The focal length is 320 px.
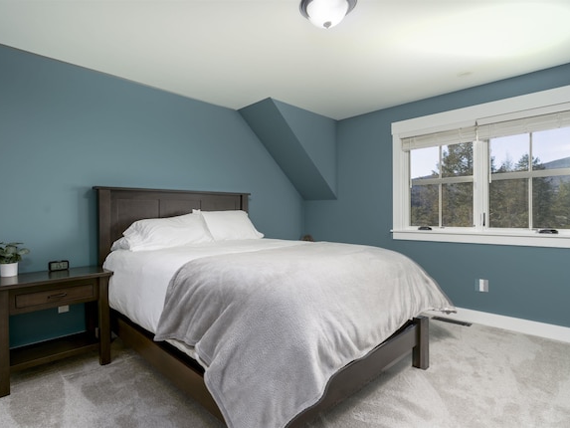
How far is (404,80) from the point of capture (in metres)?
3.07

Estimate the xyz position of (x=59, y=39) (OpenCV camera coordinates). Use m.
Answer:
(-1.60, -1.24, 2.21)

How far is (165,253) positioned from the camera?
90.4 inches

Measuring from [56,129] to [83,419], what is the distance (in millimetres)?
2134

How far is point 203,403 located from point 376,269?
122 centimetres

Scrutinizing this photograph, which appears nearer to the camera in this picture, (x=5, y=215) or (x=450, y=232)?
(x=5, y=215)

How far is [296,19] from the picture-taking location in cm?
206

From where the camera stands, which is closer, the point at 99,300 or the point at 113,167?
the point at 99,300

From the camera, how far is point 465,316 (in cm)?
334

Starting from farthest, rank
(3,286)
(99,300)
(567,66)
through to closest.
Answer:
(567,66) → (99,300) → (3,286)

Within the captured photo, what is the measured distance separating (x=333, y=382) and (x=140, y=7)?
235cm

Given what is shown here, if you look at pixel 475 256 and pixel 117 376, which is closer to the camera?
pixel 117 376

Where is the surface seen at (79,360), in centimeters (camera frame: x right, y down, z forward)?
(-152, 108, 230)

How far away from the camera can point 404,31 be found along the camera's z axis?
7.35 ft

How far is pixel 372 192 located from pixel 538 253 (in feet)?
5.74

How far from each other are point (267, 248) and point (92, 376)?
58.9 inches

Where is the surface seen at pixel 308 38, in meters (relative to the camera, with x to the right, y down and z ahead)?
(0.17, -1.25, 2.29)

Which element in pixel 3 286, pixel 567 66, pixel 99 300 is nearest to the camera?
pixel 3 286

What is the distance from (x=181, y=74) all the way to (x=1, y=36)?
1.25 metres

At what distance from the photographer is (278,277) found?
1.55 meters

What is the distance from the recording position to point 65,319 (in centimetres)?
256

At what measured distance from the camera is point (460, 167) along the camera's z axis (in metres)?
3.52

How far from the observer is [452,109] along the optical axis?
3415 millimetres
